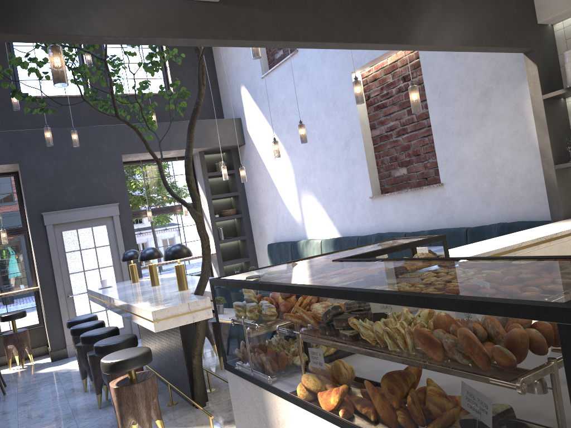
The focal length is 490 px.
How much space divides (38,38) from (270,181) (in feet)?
21.1

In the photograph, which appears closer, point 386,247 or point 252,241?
point 386,247

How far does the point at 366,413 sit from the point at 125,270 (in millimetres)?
7075

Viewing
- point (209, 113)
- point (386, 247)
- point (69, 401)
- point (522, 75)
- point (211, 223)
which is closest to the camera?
point (386, 247)

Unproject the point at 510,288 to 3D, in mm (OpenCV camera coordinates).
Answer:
(500, 155, 1099)

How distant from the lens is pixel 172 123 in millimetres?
8539

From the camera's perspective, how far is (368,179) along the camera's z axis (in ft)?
20.6

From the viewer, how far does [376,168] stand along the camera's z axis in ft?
20.7

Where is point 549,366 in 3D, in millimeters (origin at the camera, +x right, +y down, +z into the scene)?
(483, 271, 904)

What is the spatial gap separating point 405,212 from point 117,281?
472cm

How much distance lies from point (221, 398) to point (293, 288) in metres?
3.22

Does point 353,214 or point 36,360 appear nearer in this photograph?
point 353,214

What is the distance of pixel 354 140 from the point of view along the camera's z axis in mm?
6390

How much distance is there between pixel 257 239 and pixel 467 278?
26.6ft

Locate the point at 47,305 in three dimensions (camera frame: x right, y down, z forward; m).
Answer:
(-3.56, 1.29, 7.40)

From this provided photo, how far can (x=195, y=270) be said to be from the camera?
9314mm

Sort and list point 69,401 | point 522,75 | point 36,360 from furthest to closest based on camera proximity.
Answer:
1. point 36,360
2. point 69,401
3. point 522,75

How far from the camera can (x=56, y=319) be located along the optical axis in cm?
744

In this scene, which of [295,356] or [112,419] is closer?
[295,356]

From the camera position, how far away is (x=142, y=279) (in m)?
6.50

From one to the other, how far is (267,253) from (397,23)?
20.7 ft

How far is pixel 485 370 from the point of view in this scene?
1.03m

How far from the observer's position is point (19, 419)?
493 cm
